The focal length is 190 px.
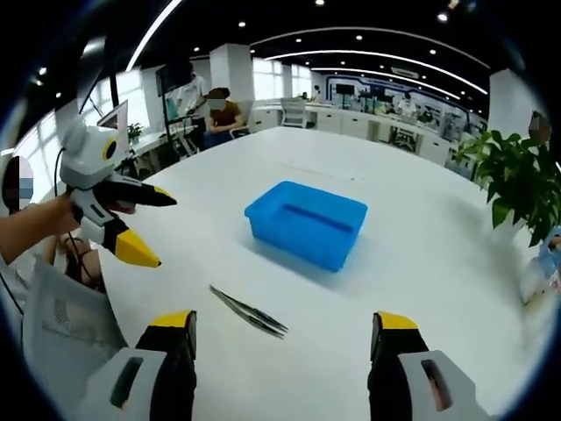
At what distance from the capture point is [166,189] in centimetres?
48.1

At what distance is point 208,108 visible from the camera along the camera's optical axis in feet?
6.216

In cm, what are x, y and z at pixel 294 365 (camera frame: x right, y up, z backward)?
(1.3, -15.3, -15.6)

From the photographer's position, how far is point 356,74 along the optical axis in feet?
13.159

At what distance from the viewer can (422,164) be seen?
0.621 meters

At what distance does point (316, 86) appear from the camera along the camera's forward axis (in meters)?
4.456

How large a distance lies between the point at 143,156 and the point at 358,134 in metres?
3.153

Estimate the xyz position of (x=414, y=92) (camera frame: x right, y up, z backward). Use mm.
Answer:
(3641, 3603, -3170)

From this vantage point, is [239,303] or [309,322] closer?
[309,322]

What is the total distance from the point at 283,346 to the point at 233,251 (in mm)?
168

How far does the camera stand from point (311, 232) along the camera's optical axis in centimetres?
31.1

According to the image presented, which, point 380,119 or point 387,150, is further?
point 380,119

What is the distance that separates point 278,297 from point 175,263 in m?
0.180

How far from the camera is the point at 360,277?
0.241 meters

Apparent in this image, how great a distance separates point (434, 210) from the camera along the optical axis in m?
0.359

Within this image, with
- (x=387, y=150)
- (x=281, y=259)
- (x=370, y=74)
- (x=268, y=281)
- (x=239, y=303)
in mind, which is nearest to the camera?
(x=239, y=303)

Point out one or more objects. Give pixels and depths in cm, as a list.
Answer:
- container (298, 239): 25.4 cm

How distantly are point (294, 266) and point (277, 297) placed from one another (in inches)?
2.23
